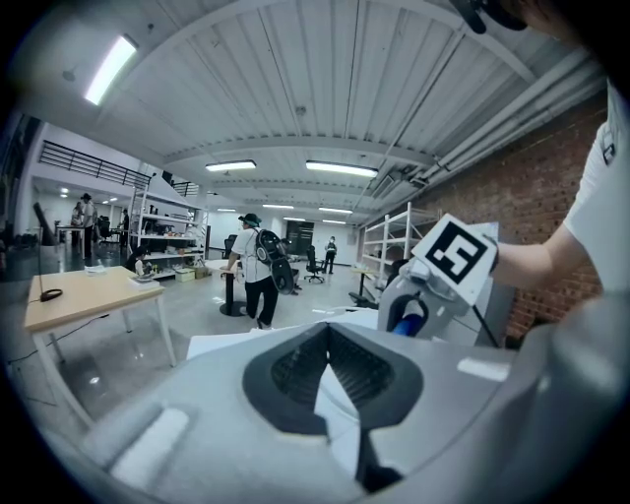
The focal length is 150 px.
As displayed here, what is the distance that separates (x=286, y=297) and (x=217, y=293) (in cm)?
138.8

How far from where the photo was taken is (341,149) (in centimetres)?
188.1

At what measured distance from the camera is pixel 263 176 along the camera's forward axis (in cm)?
346.8

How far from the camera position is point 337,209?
414.5 centimetres

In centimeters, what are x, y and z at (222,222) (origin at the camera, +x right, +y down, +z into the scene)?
(-323.5, -88.3, 438.2)

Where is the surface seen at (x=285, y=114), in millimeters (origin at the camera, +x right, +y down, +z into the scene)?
(-435, -1729, 1479)

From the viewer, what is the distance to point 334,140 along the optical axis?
6.131 feet

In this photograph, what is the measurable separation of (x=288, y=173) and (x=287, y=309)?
2963 mm

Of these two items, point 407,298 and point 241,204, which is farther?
point 241,204

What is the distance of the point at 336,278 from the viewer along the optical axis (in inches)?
176.45

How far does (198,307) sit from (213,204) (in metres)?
3.705

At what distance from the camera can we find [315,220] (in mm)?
4434

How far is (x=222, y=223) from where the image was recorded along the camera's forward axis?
438.3cm

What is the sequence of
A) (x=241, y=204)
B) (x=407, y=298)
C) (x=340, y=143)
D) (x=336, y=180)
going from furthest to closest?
(x=241, y=204) → (x=336, y=180) → (x=340, y=143) → (x=407, y=298)

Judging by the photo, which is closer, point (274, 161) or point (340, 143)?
point (340, 143)

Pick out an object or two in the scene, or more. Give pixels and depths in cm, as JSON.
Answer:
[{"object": "cloth", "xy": [406, 322], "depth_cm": 17.6}, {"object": "backpack", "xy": [275, 254], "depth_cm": 165.9}]

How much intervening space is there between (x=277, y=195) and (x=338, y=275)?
3.058 meters

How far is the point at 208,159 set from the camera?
7.678ft
